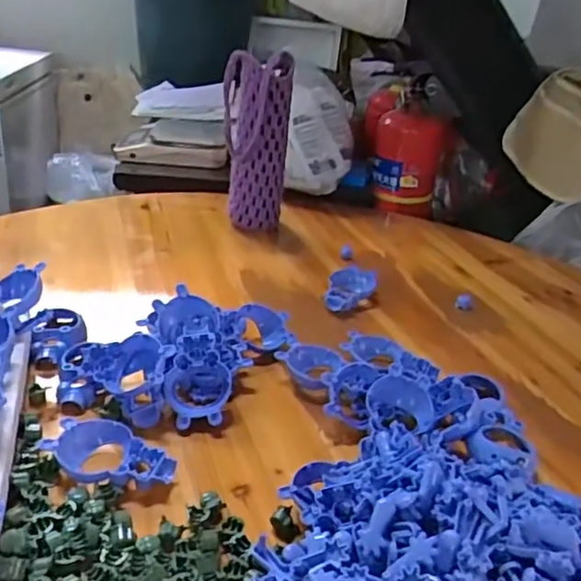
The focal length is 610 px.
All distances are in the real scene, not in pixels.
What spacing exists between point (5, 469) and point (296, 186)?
2.883 feet

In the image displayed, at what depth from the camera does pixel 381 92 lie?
1396 millimetres

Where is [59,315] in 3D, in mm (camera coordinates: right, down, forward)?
(-257, 28, 677)

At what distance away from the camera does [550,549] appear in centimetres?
38.5

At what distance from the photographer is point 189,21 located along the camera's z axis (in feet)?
5.45

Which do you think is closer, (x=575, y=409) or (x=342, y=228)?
(x=575, y=409)

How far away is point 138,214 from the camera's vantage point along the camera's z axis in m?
1.03

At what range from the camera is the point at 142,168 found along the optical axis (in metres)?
1.25

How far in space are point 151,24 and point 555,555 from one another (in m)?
1.84

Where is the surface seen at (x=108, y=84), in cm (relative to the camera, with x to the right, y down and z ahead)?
(-66.7, -75.5, 222.9)

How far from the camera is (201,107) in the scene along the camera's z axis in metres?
1.62

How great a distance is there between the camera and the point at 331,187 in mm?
1172

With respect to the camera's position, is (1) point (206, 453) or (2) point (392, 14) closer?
(1) point (206, 453)

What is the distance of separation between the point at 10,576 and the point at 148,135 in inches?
39.75

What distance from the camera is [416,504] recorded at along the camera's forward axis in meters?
0.41

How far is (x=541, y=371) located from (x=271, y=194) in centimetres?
50.2

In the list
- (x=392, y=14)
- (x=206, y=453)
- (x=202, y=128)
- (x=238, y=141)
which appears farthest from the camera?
(x=202, y=128)

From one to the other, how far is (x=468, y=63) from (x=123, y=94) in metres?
1.40

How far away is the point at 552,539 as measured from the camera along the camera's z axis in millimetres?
390

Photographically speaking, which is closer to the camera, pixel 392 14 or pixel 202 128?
pixel 392 14

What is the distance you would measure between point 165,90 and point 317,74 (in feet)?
1.99

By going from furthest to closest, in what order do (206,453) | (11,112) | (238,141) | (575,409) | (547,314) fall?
1. (11,112)
2. (238,141)
3. (547,314)
4. (575,409)
5. (206,453)

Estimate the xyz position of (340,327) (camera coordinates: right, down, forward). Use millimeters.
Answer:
(61, 45, 743)
